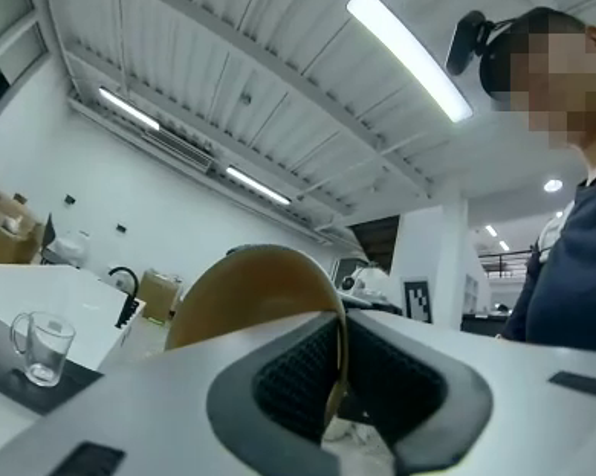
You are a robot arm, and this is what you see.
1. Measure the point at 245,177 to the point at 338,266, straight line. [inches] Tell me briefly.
From the point at 245,177 to the point at 338,266 it is 89 inches.
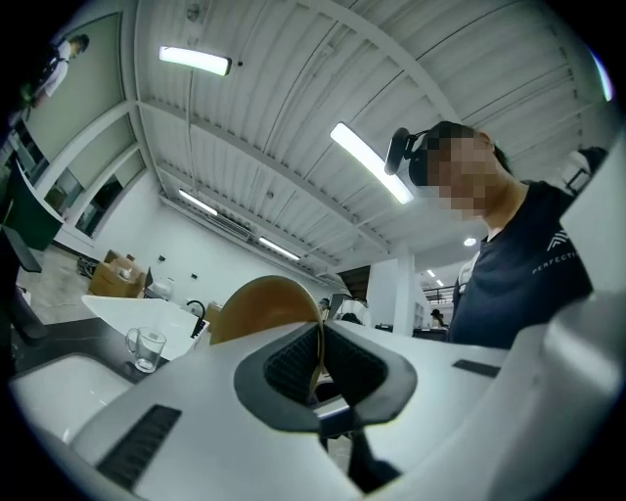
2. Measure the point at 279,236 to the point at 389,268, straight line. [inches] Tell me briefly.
From the point at 279,236 to the point at 389,268 it is 108 inches.
